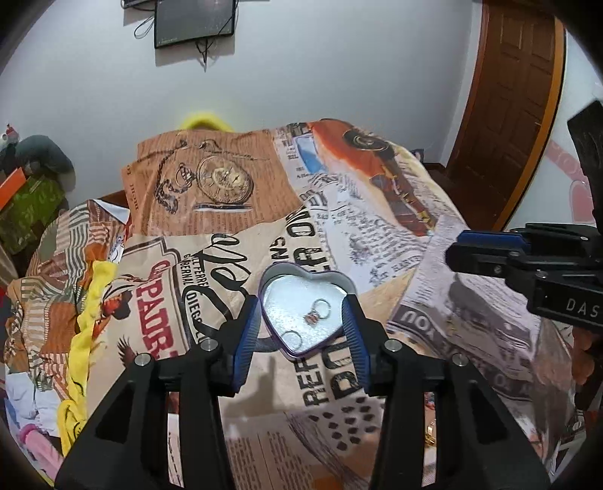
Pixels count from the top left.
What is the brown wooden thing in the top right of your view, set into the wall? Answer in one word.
Door
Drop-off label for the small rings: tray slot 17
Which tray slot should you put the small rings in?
Tray slot 17
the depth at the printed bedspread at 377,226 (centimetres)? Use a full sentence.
The estimated depth of the printed bedspread at 377,226 from the camera is 33.5 cm.
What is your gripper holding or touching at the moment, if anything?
The gripper in front doesn't appear to be holding anything, as its two fingers are apart with the heart-shaped container seen beyond them.
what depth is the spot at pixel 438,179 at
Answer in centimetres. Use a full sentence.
The range from the camera to the spot at pixel 438,179 is 180.1 cm.
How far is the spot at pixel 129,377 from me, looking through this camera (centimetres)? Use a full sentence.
The spot at pixel 129,377 has a depth from the camera of 5.2 cm.
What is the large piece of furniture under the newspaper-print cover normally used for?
It is normally used for sleeping or resting on.
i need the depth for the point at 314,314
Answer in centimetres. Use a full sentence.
The distance between the lens and the point at 314,314 is 22.1 cm.
